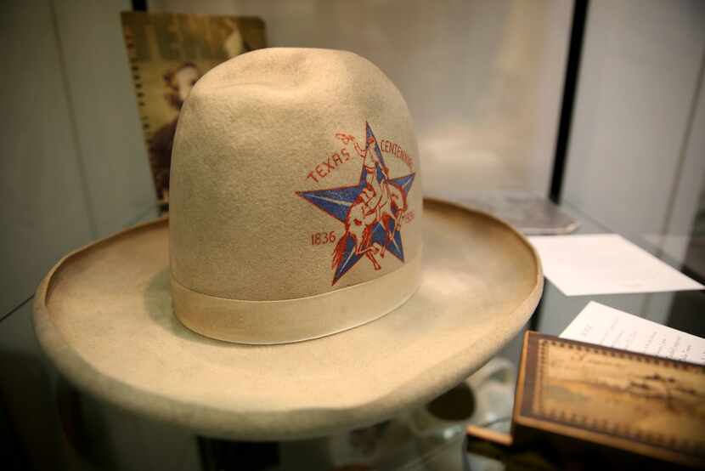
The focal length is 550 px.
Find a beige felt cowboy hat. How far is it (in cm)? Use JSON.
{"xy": [289, 266], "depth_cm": 35.8}
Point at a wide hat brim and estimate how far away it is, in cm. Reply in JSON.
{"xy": [296, 377], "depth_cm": 34.0}
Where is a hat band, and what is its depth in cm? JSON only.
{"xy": [294, 310], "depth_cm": 36.6}
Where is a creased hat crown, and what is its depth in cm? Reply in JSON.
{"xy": [292, 196], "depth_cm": 34.8}
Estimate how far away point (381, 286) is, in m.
0.396
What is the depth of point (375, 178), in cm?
37.2
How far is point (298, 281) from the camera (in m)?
0.362
